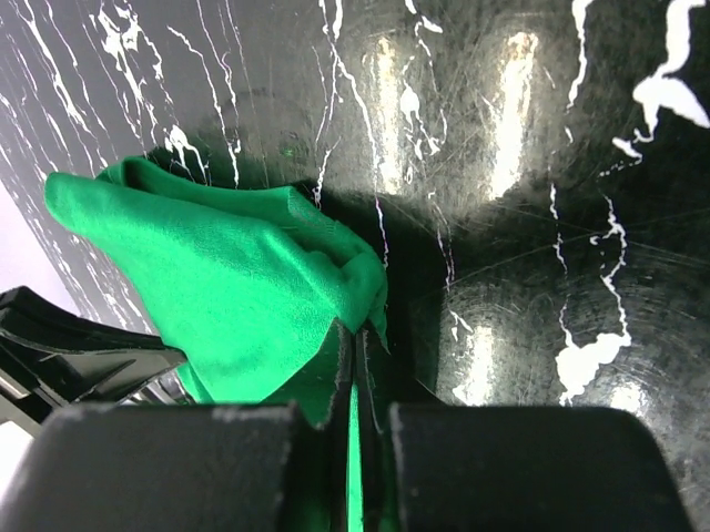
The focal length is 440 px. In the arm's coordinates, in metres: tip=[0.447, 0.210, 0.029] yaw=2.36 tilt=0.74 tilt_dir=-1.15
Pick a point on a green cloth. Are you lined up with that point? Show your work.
Green cloth: at (242, 276)
Going straight down, the gripper lands at: (389, 298)
Error right in the picture: about -0.052 m
Error up in the picture: about 0.001 m
Picture right, in the arm's axes = (cos(yaw), sin(yaw)) = (cos(2.36), sin(2.36)) = (-0.710, 0.704)
Picture up, in the arm's axes = (-sin(yaw), cos(yaw)) = (-0.704, -0.710)
Move = error right * picture right + error up * picture up = -0.052 * (-0.710, 0.704) + 0.001 * (-0.704, -0.710) = (0.036, -0.037) m
Target = tip + move = (0.447, 0.210) + (0.036, -0.037) = (0.483, 0.173) m
Length of the move = sqrt(0.036^2 + (-0.037)^2) = 0.052 m
Lined up (within 0.02 m)? 0.052 >= 0.02, so no
